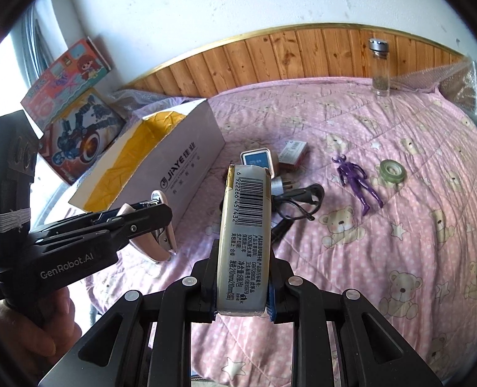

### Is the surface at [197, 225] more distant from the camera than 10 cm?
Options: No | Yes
Yes

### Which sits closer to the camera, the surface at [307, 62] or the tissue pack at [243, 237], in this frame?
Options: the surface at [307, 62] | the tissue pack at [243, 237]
the tissue pack at [243, 237]

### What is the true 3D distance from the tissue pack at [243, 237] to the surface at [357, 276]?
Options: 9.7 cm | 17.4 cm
17.4 cm

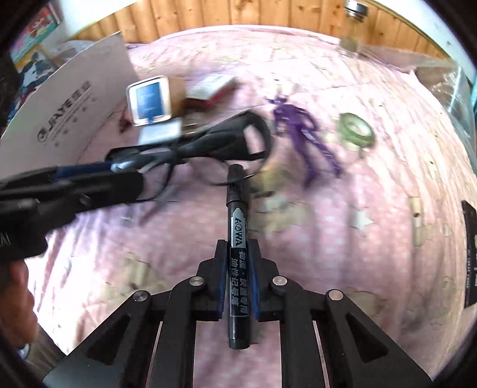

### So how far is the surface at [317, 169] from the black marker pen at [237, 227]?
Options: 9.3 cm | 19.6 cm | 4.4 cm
9.3 cm

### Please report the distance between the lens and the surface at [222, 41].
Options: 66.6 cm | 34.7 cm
34.7 cm

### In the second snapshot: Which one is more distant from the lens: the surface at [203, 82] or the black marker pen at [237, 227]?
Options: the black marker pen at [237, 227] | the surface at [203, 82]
the surface at [203, 82]

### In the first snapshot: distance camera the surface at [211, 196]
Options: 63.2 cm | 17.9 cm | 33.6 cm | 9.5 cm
33.6 cm

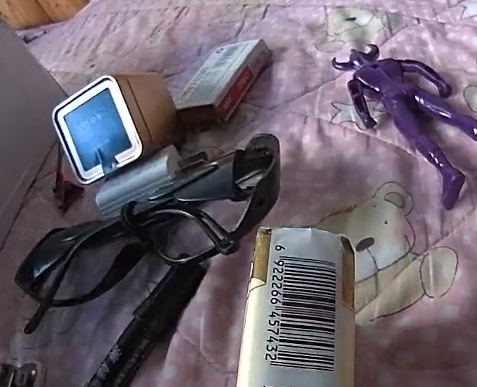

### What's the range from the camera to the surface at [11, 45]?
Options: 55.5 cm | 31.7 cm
31.7 cm

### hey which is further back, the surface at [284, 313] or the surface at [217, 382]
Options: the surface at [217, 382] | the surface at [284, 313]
the surface at [217, 382]

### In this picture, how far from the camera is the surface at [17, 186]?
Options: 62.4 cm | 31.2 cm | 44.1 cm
31.2 cm

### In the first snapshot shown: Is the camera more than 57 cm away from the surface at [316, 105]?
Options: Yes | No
No

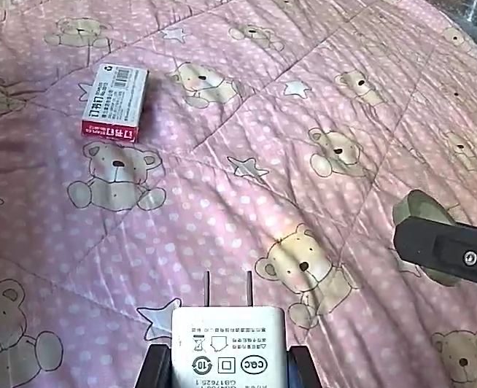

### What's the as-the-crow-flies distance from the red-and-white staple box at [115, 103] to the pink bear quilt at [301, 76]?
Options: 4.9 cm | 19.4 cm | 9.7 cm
19.4 cm

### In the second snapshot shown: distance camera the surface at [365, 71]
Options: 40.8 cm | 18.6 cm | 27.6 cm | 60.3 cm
27.6 cm

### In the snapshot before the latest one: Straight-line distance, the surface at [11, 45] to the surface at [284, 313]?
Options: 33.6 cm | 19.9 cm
33.6 cm

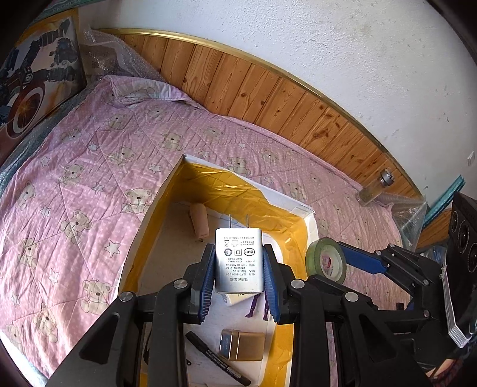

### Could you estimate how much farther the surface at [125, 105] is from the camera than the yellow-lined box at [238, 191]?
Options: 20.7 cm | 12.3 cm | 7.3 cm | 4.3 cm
12.3 cm

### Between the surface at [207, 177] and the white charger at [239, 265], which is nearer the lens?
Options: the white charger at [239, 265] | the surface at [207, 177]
the white charger at [239, 265]

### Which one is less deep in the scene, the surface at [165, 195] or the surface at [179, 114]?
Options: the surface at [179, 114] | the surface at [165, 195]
the surface at [165, 195]

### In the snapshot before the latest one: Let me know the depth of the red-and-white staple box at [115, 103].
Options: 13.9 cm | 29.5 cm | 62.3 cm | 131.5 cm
29.5 cm

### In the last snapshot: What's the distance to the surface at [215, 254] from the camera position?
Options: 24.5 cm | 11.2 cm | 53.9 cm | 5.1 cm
11.2 cm

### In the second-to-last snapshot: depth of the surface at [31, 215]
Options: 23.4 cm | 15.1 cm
23.4 cm

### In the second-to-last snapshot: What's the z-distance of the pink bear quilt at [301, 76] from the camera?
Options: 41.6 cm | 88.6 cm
41.6 cm

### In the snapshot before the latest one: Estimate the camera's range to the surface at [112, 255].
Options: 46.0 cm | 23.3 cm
23.3 cm

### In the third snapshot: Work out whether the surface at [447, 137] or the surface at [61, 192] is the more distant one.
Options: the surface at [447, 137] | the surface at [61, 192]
the surface at [61, 192]

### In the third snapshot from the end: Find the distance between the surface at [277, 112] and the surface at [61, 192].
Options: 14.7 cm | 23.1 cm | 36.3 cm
14.7 cm

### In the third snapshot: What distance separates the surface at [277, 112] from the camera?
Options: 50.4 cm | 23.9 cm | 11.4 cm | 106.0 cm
23.9 cm

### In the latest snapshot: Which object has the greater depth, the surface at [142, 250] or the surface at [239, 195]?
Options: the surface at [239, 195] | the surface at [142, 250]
the surface at [239, 195]

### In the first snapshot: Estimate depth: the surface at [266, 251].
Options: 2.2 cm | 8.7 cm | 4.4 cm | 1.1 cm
8.7 cm

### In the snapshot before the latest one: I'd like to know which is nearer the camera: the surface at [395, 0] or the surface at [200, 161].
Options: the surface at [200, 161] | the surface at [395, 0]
the surface at [200, 161]

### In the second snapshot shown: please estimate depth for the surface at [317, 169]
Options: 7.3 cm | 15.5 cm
15.5 cm

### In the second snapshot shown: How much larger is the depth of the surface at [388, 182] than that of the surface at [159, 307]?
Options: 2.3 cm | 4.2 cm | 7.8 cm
7.8 cm

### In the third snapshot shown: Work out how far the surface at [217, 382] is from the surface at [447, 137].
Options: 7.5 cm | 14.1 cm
14.1 cm

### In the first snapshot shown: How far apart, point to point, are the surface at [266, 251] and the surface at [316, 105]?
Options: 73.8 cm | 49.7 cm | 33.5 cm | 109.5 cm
49.7 cm

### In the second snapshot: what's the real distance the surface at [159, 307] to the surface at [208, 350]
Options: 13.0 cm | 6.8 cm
6.8 cm

